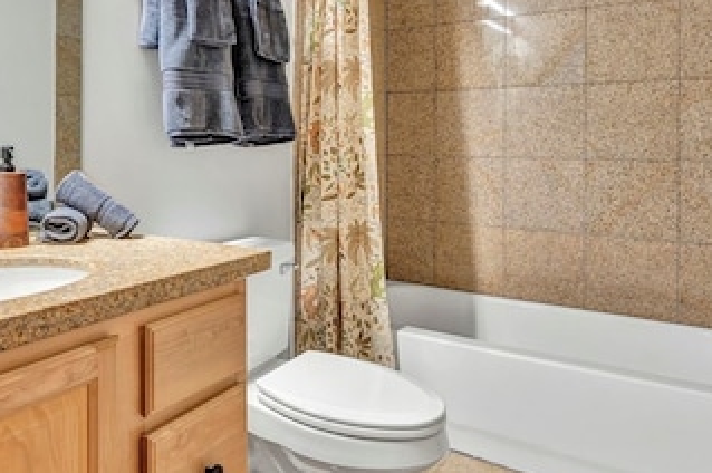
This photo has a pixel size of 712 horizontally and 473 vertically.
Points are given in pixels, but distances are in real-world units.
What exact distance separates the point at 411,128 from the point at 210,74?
1628 mm

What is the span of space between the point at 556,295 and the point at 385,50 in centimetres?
143

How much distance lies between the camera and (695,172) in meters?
2.61

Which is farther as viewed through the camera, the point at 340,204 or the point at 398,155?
the point at 398,155

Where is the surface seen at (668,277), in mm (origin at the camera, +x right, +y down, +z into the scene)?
(1206, 130, 2696)

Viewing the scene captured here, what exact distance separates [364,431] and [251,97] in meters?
1.02

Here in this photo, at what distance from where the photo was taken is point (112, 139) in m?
1.54

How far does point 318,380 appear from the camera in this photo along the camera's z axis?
5.69 feet

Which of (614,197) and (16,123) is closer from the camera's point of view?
(16,123)

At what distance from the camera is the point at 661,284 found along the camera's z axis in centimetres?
271

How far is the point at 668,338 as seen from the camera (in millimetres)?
2676

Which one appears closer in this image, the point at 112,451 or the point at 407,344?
the point at 112,451

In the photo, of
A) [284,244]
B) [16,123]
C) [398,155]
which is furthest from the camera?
[398,155]

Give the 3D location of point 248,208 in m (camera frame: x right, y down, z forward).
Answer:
(-0.42, -0.11, 2.19)

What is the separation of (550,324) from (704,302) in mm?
558

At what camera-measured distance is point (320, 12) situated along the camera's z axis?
7.69 ft

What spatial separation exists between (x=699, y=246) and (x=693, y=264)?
3.0 inches

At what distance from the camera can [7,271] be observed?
3.38 feet

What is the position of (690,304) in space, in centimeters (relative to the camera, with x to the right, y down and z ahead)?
(127, 23, 267)

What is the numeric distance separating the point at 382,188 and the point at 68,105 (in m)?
2.00

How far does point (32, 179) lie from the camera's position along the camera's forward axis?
4.18ft

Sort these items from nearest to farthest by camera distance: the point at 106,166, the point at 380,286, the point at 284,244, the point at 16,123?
the point at 16,123 < the point at 106,166 < the point at 284,244 < the point at 380,286

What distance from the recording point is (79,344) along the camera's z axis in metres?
0.79
